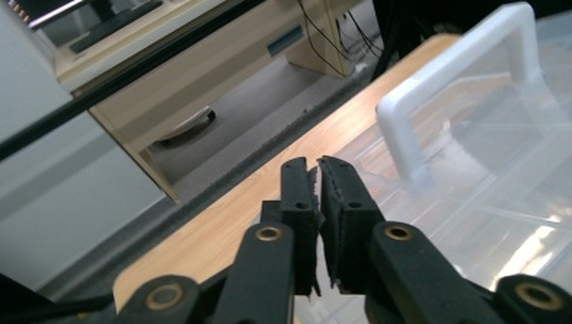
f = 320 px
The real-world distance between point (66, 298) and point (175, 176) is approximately 0.73 m.
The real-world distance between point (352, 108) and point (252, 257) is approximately 0.57 m.
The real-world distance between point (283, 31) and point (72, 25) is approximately 1.18 m.
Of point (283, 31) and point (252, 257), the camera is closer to point (252, 257).
